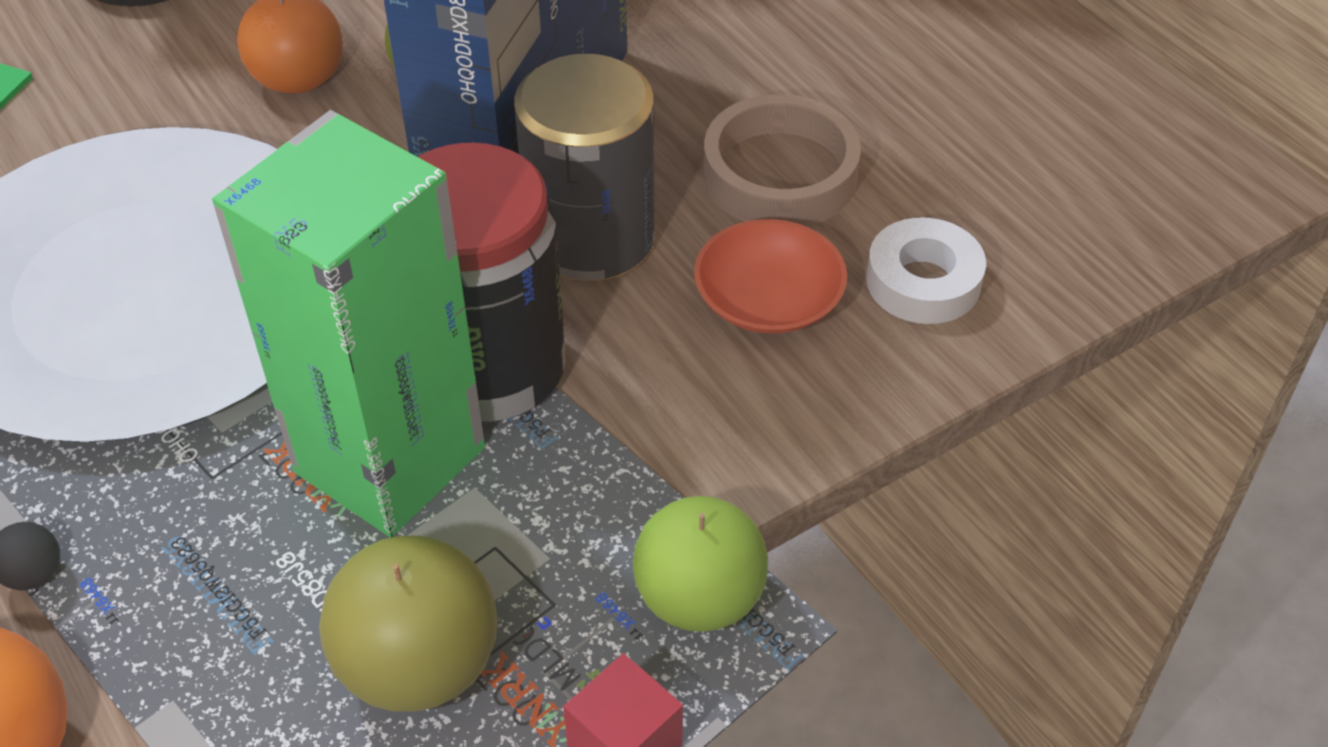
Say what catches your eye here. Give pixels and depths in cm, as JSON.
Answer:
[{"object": "bowl", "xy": [770, 275], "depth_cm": 90.6}, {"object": "can", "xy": [592, 159], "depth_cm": 83.4}]

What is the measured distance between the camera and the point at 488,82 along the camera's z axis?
2.720 feet

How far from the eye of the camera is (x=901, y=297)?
0.878 m

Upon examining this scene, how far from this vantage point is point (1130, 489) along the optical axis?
1.268 m

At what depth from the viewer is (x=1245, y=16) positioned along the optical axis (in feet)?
3.137

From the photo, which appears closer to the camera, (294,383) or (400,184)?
(400,184)

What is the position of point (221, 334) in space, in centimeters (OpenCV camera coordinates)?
(-24.3, -2.2, 87.5)

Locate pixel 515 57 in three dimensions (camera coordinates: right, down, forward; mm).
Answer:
(-79, -169, 850)

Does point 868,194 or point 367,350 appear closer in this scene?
point 367,350

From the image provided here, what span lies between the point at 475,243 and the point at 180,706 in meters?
0.253

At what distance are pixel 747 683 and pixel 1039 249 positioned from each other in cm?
33.6

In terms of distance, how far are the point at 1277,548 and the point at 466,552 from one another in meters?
1.294

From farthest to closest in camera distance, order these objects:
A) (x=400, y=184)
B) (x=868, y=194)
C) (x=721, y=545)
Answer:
(x=868, y=194) > (x=721, y=545) > (x=400, y=184)

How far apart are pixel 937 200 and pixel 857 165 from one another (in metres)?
0.055

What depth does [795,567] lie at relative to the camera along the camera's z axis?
179.0 cm

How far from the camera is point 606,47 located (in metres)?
0.996

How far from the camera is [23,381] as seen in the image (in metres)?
0.846

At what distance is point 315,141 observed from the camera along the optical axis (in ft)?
2.272
